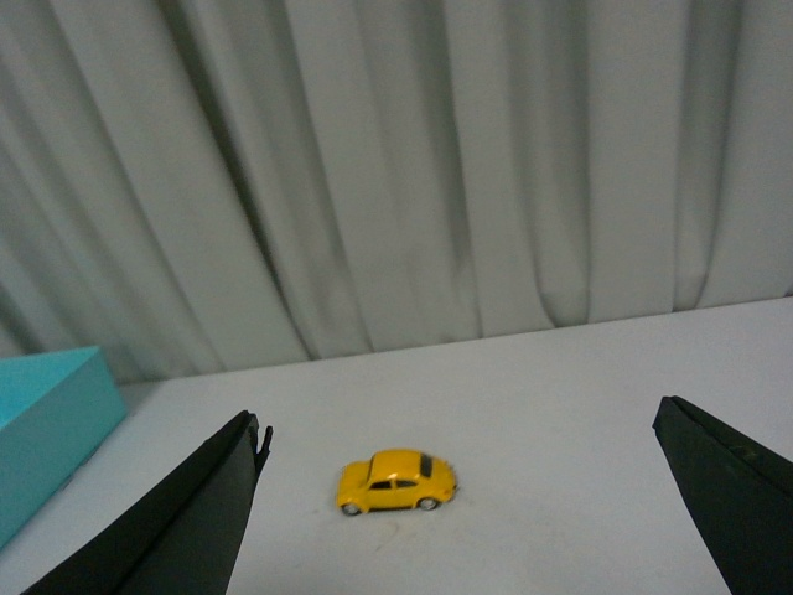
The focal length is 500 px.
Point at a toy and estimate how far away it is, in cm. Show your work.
Location: (403, 477)
Opposite edges: (338, 484), (455, 477)
Apparent size = sqrt((455 - 338)^2 + (484 - 477)^2) = 117 px
Physical size: about 10.3 cm
Distance = focal length * physical size / apparent size = 500 * 10.3 / 117 = 44.0 cm
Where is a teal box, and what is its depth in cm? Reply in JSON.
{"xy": [62, 405], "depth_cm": 55.7}
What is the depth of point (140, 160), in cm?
52.7
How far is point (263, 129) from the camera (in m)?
0.503
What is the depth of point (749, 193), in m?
0.487
